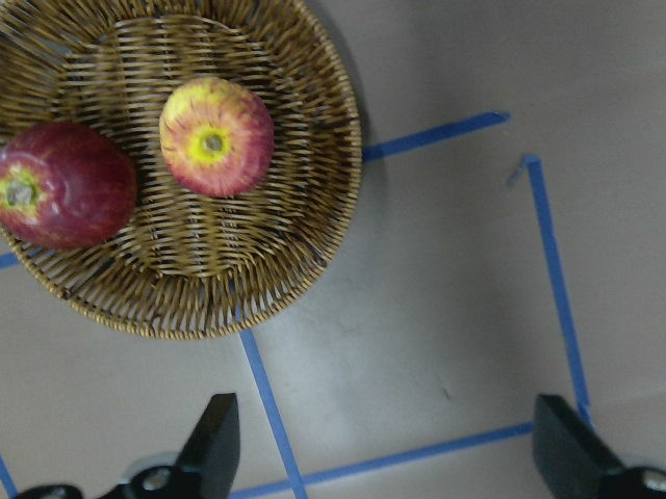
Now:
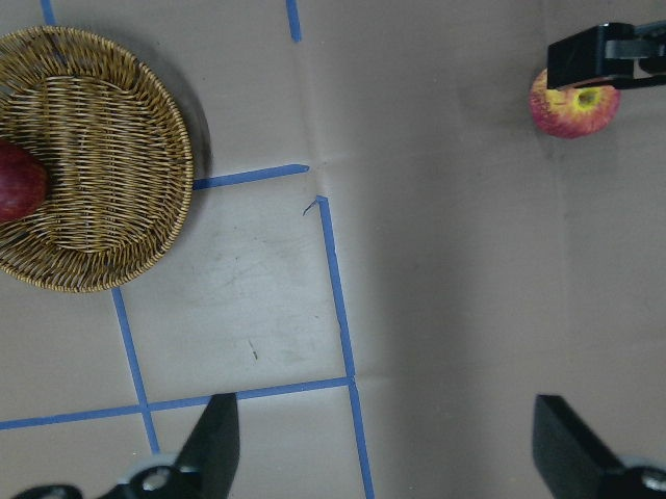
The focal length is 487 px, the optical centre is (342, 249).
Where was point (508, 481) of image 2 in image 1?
out of view
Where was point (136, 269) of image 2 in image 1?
[283, 293]
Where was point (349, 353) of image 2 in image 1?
[577, 375]
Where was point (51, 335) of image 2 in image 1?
[156, 398]
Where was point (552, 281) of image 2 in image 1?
out of view
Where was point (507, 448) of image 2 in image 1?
out of view
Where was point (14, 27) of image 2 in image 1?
out of view
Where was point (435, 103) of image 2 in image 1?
out of view
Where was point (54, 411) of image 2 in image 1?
hidden
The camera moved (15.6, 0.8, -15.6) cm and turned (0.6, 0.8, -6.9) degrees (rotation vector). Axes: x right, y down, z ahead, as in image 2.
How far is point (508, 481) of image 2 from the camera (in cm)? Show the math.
Same point in image 1: out of view, so can't triangulate
Estimated depth ≈ 56.1 cm
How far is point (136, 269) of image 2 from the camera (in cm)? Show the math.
Same point in image 1: (283, 293)
Lens distortion: small
With the camera's turn undone = (283, 293) rotated by (-0.6, -0.8, 6.9) degrees = (271, 290)
Parallax in x = 271 − 136 = 135 px
Pixels from centre = 271 − 342 = -71 px
Depth = (focal length × move right − pixels from centre × move ahead) ÷ parallax = (487 × 15.6 − (-71) × (-15.6)) ÷ 135 = (7597.2 − 1107.6) ÷ 135 = 6489.6 ÷ 135 = 48.1 cm
